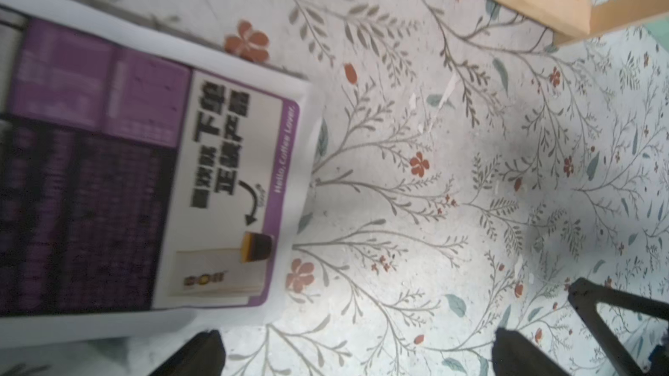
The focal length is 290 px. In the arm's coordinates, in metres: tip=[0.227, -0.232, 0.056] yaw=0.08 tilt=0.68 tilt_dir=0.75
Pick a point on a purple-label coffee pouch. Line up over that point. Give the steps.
Purple-label coffee pouch: pixel (122, 176)
Where the gripper would land: (301, 293)
Error right in the image: about -0.062 m
Error up in the image: about 0.053 m
Image right, in the arm's axes = (cos(yaw), sin(yaw)) = (cos(0.08), sin(0.08)) = (0.997, 0.080)
Image up, in the arm's axes = (-sin(yaw), cos(yaw)) = (-0.080, 0.997)
Move = error right * image right + error up * image up = -0.062 * (0.997, 0.080) + 0.053 * (-0.080, 0.997) = (-0.066, 0.048) m
New position = tip + move = (0.227, -0.232) + (-0.066, 0.048) = (0.161, -0.184) m
Length of the move = sqrt((-0.066)^2 + 0.048^2) = 0.082 m
Lined up to begin with (within 0.02 m)? 0.082 >= 0.02, so no
